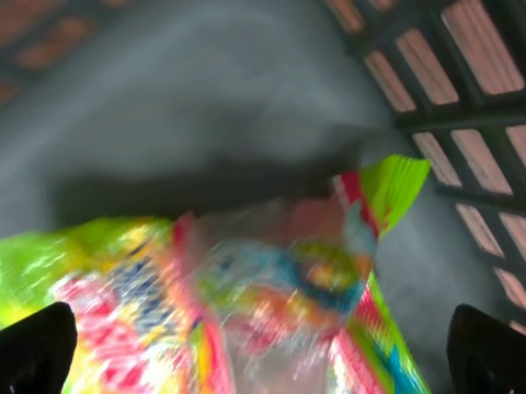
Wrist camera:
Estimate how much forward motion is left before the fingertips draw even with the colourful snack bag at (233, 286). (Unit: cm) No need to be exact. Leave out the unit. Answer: 4
